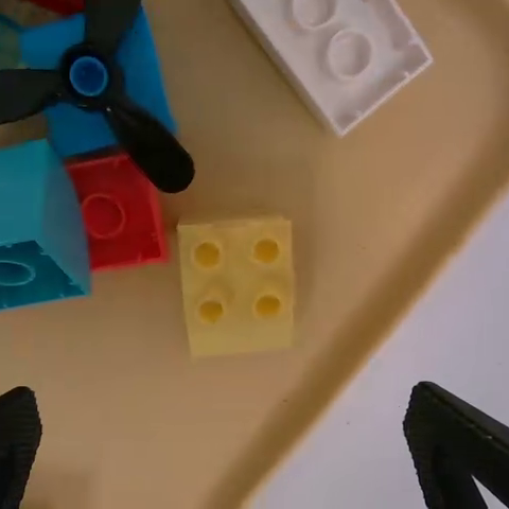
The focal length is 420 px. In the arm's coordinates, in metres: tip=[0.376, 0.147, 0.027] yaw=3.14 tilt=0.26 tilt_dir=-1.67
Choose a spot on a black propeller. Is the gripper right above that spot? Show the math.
Black propeller: at (134, 128)
Spot straight below the gripper: (221, 347)
Gap right in the image ≈ -0.021 m
Gap up in the image ≈ 0.064 m
Image right, in the arm's axes = (cos(yaw), sin(yaw)) = (cos(3.14), sin(3.14)) = (-1.000, 0.002)
Image up, in the arm's axes = (-sin(yaw), cos(yaw)) = (-0.002, -1.000)
Move = gap right × image right + gap up × image up = -0.021 × (-1.000, 0.002) + 0.064 × (-0.002, -1.000) = (0.021, -0.064) m
New position = tip + move = (0.376, 0.147) + (0.021, -0.064) = (0.397, 0.083) m
Distance to move = √(0.021² + (-0.064)²) = 0.067 m
Lined up (within 0.02 m)? 0.067 ≥ 0.02, so no
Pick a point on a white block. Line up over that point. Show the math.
White block: at (340, 54)
Spot straight below the gripper: (221, 347)
Gap right in the image ≈ 0.035 m
Gap up in the image ≈ 0.085 m
Image right, in the arm's axes = (cos(yaw), sin(yaw)) = (cos(3.14), sin(3.14)) = (-1.000, 0.002)
Image up, in the arm's axes = (-sin(yaw), cos(yaw)) = (-0.002, -1.000)
Move = gap right × image right + gap up × image up = 0.035 × (-1.000, 0.002) + 0.085 × (-0.002, -1.000) = (-0.035, -0.085) m
New position = tip + move = (0.376, 0.147) + (-0.035, -0.085) = (0.341, 0.062) m
Distance to move = √((-0.035)² + (-0.085)²) = 0.092 m
Lined up before moving (within 0.02 m)? 0.092 ≥ 0.02, so no
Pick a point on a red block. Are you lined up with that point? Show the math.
Red block: at (115, 209)
Spot straight below the gripper: (221, 347)
Gap right in the image ≈ -0.030 m
Gap up in the image ≈ 0.043 m
Image right, in the arm's axes = (cos(yaw), sin(yaw)) = (cos(3.14), sin(3.14)) = (-1.000, 0.002)
Image up, in the arm's axes = (-sin(yaw), cos(yaw)) = (-0.002, -1.000)
Move = gap right × image right + gap up × image up = -0.030 × (-1.000, 0.002) + 0.043 × (-0.002, -1.000) = (0.030, -0.043) m
New position = tip + move = (0.376, 0.147) + (0.030, -0.043) = (0.406, 0.104) m
Distance to move = √(0.030² + (-0.043)²) = 0.052 m
Lined up (within 0.02 m)? 0.052 ≥ 0.02, so no
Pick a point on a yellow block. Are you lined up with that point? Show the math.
Yellow block: at (239, 286)
Spot straight below the gripper: (221, 347)
Gap right in the image ≈ 0.006 m
Gap up in the image ≈ 0.020 m
Image right, in the arm's axes = (cos(yaw), sin(yaw)) = (cos(3.14), sin(3.14)) = (-1.000, 0.002)
Image up, in the arm's axes = (-sin(yaw), cos(yaw)) = (-0.002, -1.000)
Move = gap right × image right + gap up × image up = 0.006 × (-1.000, 0.002) + 0.020 × (-0.002, -1.000) = (-0.006, -0.020) m
New position = tip + move = (0.376, 0.147) + (-0.006, -0.020) = (0.370, 0.127) m
Distance to move = √((-0.006)² + (-0.020)²) = 0.021 m
Lined up (within 0.02 m)? 0.021 ≥ 0.02, so no
